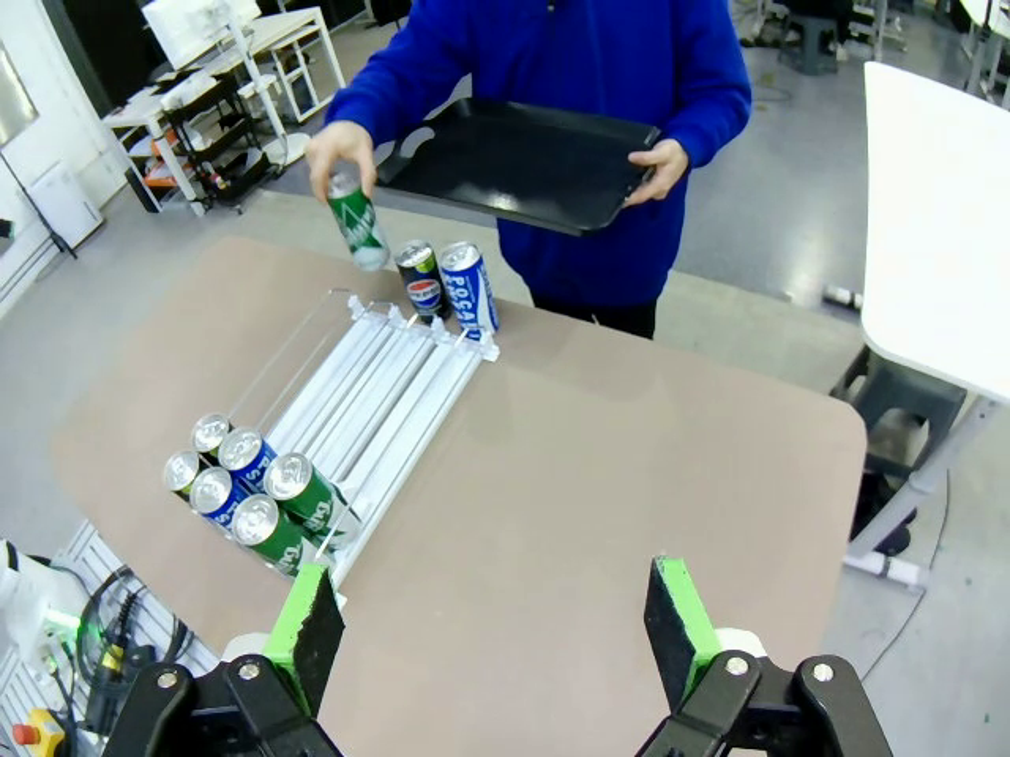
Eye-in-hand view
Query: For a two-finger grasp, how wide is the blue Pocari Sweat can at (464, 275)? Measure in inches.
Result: Approximately 2 inches.
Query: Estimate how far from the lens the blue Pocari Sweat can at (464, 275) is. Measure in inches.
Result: It's 27 inches away.
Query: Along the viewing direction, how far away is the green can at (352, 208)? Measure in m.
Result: That's 0.68 meters.
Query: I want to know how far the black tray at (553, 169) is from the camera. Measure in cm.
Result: About 78 centimeters from the camera.
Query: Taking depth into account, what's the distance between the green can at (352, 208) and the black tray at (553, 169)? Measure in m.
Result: Best guess: 0.29 meters.
